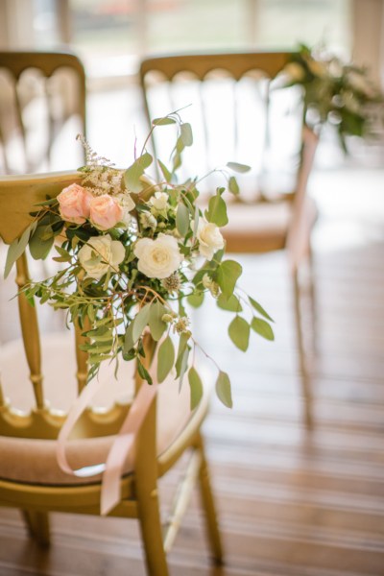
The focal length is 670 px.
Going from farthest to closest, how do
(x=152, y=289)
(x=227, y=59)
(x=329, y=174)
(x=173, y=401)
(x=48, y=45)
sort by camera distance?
(x=48, y=45), (x=329, y=174), (x=227, y=59), (x=173, y=401), (x=152, y=289)

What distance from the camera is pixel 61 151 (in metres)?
5.51

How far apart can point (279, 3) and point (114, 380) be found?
21.8ft

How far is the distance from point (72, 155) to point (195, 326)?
130 inches

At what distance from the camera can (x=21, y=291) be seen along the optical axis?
963 mm

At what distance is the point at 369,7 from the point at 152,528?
580cm

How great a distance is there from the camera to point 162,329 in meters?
0.91

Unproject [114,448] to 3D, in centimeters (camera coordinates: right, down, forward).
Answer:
(-12, 26, 107)

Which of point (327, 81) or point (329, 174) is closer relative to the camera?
point (327, 81)

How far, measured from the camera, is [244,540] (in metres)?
1.62

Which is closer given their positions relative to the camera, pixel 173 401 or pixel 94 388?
pixel 94 388

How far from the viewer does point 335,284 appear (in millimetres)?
3078

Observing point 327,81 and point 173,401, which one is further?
point 327,81

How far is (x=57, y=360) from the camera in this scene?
4.66ft

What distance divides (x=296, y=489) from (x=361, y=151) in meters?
3.93

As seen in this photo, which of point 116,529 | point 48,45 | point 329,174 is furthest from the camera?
point 48,45

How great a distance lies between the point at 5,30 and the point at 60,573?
514cm

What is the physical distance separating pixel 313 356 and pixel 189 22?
6.36 metres

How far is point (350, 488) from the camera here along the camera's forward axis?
1.78 meters

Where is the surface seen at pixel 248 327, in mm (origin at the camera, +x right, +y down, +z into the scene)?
(84, 59, 1006)

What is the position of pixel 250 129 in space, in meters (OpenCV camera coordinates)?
(0.53, -1.44, 6.12)

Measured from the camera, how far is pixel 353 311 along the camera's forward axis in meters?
2.80

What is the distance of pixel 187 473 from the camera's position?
1.44 metres
